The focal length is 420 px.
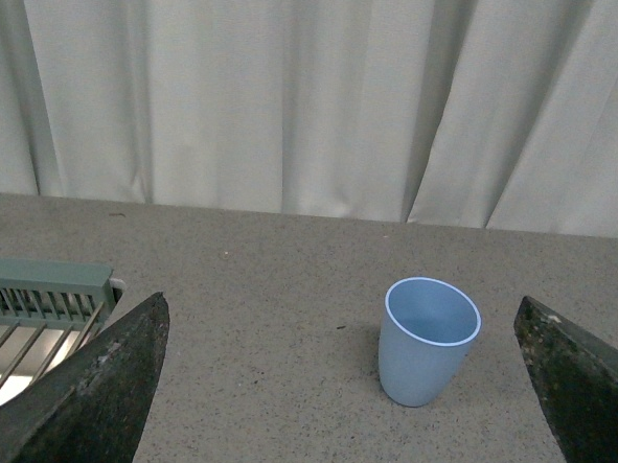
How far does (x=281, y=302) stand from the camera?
49.3cm

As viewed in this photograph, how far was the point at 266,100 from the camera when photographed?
0.563 m

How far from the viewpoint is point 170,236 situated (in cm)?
59.1

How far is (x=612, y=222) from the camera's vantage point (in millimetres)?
649

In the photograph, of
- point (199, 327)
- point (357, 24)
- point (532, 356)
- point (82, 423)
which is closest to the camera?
point (82, 423)

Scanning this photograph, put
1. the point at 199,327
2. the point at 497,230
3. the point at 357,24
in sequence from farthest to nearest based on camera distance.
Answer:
1. the point at 497,230
2. the point at 357,24
3. the point at 199,327

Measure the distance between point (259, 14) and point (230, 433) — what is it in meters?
0.462

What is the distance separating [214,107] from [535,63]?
0.426 meters

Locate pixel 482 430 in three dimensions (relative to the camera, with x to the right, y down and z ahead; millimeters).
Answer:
(157, 179, 377)

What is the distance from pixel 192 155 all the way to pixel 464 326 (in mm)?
448

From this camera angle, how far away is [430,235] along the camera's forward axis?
636mm

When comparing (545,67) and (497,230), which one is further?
(497,230)

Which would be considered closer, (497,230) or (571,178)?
(571,178)

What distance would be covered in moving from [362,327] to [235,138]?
1.049ft

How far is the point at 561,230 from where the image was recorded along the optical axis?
2.195 ft

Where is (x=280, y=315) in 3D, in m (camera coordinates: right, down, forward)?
(-0.032, 0.095, 0.476)

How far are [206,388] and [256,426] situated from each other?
0.062 m

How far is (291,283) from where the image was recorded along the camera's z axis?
52.3 centimetres

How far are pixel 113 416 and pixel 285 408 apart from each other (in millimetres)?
330

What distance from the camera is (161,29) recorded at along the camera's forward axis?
52.2cm

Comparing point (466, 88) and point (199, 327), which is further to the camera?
point (466, 88)

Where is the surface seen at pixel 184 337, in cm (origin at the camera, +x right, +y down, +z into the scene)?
(-13.2, 11.2, 44.0)

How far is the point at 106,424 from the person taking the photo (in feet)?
0.238
